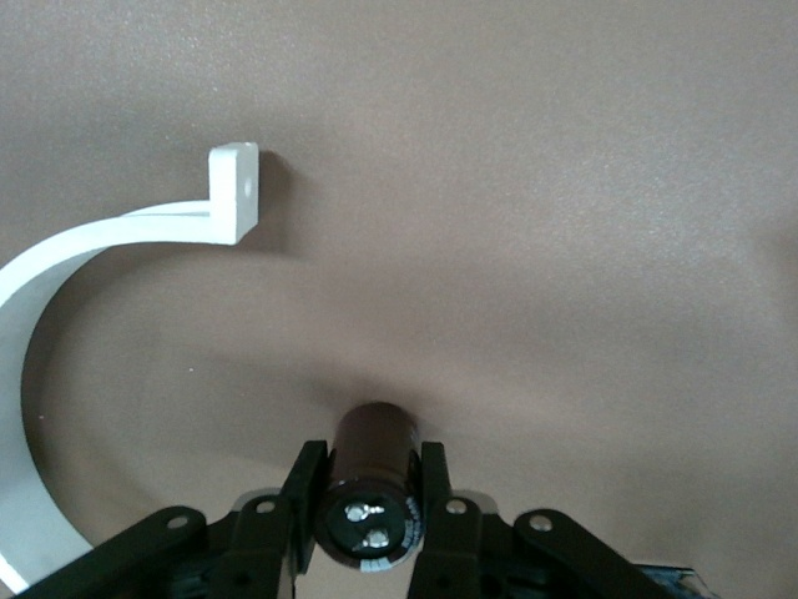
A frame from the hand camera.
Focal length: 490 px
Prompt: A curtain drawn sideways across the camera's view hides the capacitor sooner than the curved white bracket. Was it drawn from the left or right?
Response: right

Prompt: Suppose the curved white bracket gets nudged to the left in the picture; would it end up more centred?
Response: no

